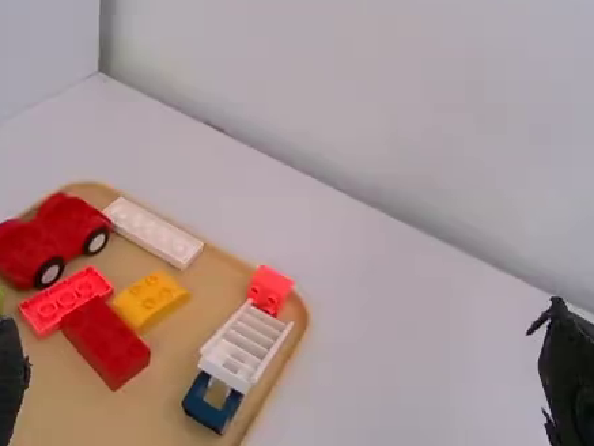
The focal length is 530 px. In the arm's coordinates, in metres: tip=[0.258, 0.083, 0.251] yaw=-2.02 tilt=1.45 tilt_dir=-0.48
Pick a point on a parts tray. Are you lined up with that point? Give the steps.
Parts tray: at (78, 420)
Where the gripper would land, going straight down: below the image
Gap right in the image ≈ -0.073 m
Gap up in the image ≈ 0.136 m
Image right, in the arm's axes = (cos(yaw), sin(yaw)) = (cos(-2.02), sin(-2.02)) = (-0.434, -0.901)
Image up, in the arm's axes = (-sin(yaw), cos(yaw)) = (0.901, -0.434)
Move = gap right × image right + gap up × image up = -0.073 × (-0.434, -0.901) + 0.136 × (0.901, -0.434) = (0.154, 0.007) m
Target = tip + move = (0.258, 0.083) + (0.154, 0.007) = (0.412, 0.090) m
Distance to move = √(0.154² + 0.007²) = 0.154 m
Lined up (within 0.02 m)? 0.154 ≥ 0.02, so no
